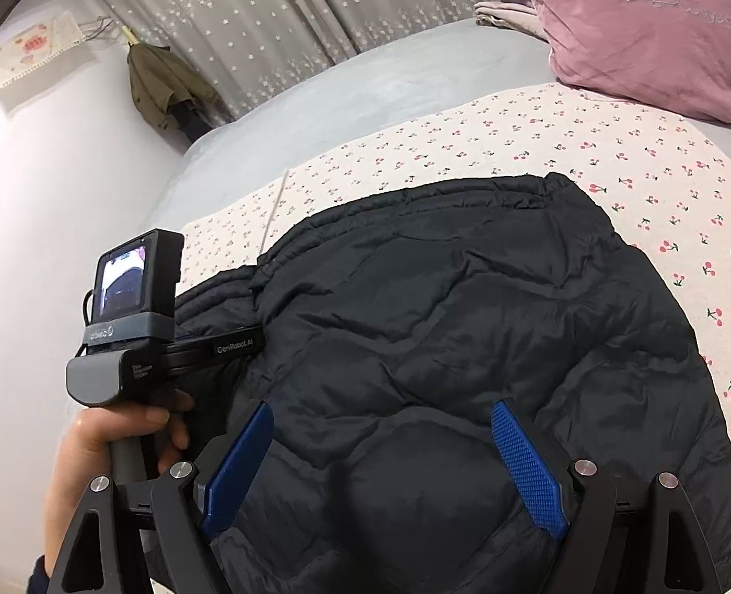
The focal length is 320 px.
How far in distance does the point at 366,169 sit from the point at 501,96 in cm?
23.0

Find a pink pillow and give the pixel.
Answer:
(671, 38)

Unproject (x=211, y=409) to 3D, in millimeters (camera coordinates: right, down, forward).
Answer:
(-120, 85, 216)

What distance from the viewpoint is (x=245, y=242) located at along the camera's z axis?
422 mm

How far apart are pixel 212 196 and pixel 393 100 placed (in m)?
0.451

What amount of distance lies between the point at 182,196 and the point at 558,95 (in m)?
1.008

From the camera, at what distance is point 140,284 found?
168 mm

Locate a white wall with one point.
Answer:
[44,200]

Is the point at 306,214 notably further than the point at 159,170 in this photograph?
No

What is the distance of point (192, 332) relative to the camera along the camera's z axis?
0.932 feet

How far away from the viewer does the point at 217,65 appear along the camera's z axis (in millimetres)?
1651

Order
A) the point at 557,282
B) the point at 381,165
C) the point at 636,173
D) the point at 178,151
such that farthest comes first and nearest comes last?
the point at 178,151
the point at 381,165
the point at 636,173
the point at 557,282

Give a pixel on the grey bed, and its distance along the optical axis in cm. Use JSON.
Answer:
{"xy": [357, 95], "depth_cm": 62.0}

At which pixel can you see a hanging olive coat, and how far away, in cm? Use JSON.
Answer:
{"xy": [161, 85], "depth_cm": 141.4}

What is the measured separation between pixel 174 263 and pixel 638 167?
0.399m

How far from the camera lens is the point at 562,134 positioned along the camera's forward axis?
0.266 meters

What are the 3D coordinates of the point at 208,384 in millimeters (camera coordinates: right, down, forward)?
(-125, 67, 224)

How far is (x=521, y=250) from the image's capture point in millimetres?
162

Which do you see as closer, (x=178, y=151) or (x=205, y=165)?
(x=205, y=165)

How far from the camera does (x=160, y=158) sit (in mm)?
1771

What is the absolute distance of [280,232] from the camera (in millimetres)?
389
